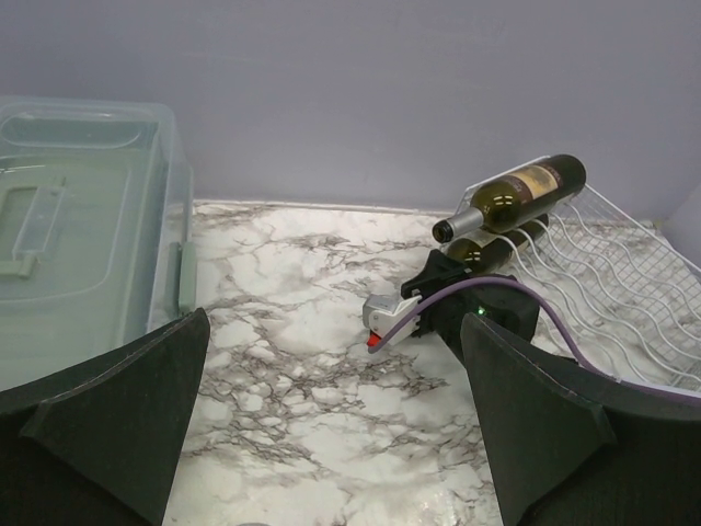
Q: How wide do my fingers need to spread to hold the wine bottle at (507, 202)? Report lengths in cm. Roughly is fine.
A: 7
Q: How far is the wine rack at (621, 289) to the wine bottle at (507, 202)? Report lengths in cm. Roughly is fine.
A: 34
Q: I'd like the distance from the camera to the wine rack. Report lengths in cm. Roughly is fine.
A: 75
Q: Let me know the depth of the wine bottle at (507, 202). Report lengths in cm. Roughly is fine.
A: 58
